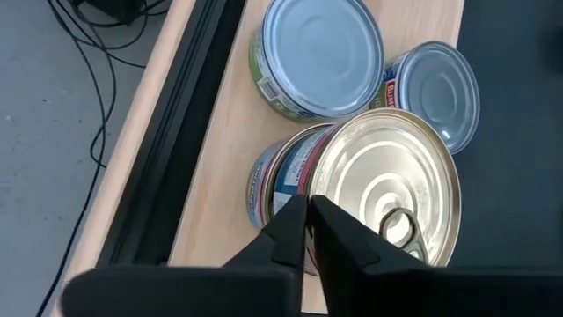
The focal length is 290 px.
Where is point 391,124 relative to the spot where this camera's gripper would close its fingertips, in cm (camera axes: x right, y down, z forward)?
(3.7, -3.5, 1.4)

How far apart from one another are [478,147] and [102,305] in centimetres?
40.7

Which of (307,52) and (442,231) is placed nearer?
(442,231)

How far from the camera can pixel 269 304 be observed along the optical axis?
0.04 m

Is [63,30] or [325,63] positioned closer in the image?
[325,63]

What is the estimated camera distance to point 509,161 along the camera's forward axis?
371 millimetres

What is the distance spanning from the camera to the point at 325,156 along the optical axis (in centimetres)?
11.3

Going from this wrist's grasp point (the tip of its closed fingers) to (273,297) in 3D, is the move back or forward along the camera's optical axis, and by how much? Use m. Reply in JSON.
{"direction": "back", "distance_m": 0.074}

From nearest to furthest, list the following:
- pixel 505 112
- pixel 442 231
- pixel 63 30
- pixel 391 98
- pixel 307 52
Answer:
pixel 442 231, pixel 307 52, pixel 391 98, pixel 505 112, pixel 63 30

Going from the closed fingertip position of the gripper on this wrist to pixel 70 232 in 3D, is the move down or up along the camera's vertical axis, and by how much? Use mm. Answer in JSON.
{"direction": "down", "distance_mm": 174}

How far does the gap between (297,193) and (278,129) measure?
0.08 m

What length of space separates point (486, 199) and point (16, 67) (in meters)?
1.06

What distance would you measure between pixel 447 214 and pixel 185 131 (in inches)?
6.15

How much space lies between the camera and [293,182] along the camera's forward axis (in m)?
0.12

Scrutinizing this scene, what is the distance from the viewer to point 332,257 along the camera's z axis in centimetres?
8.0

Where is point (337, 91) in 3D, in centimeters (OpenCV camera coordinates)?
(3.2, -4.2, 16.9)

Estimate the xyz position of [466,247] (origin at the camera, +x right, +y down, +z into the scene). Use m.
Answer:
(0.216, 0.102, 0.333)

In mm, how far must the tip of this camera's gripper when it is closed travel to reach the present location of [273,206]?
31

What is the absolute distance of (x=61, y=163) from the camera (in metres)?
0.77

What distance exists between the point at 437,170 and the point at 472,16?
319 mm

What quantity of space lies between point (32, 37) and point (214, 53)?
87.5 cm

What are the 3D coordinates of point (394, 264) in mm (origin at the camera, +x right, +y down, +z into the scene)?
(23, 21, 58)

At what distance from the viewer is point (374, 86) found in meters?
0.18

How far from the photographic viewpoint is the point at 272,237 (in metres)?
0.07

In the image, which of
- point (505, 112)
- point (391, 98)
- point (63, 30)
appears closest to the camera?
point (391, 98)

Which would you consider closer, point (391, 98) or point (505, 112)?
point (391, 98)

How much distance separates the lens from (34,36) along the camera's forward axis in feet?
2.47
